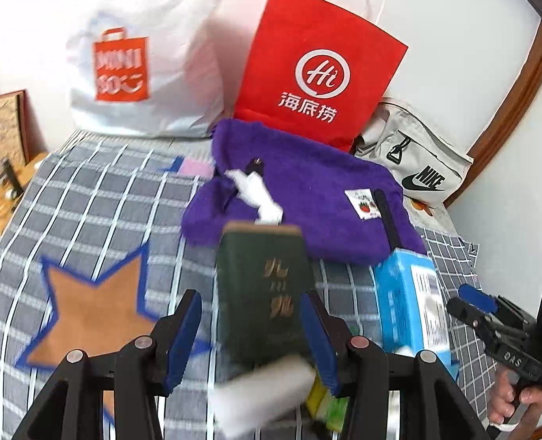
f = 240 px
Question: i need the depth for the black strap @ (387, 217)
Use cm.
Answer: 40.1

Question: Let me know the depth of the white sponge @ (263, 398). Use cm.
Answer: 13.9

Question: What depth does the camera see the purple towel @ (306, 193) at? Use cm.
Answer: 36.5

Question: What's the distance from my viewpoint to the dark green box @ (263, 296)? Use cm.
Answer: 18.0

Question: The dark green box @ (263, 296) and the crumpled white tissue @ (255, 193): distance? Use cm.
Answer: 15.1

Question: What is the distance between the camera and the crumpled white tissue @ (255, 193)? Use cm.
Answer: 30.0

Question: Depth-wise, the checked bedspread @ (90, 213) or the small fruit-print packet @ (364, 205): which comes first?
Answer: checked bedspread

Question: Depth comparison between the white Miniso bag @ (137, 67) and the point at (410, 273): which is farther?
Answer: point at (410, 273)

